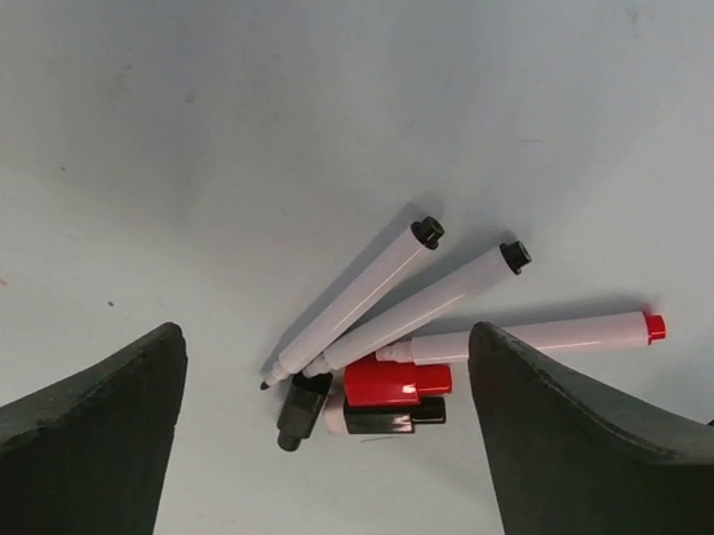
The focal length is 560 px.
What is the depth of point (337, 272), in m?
0.17
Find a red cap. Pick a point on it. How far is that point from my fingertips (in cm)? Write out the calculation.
Where the fingertips would meet: pixel (325, 336), depth ≈ 14.9 cm
Red cap: pixel (382, 384), depth ≈ 17.9 cm
Forward = object depth - fingertip depth = 17.9 - 14.9 = 3.0 cm
Right of the fingertips ≈ 1.8 cm
Down from the fingertips ≈ 1.9 cm
Distance = sqrt(forward^2 + right^2 + down^2) = sqrt(3.0^2 + 1.8^2 + 1.9^2) = 4.0 cm
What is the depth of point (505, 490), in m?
0.12
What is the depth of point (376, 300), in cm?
17.5
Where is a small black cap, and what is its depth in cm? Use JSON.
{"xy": [511, 250], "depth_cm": 15.7}
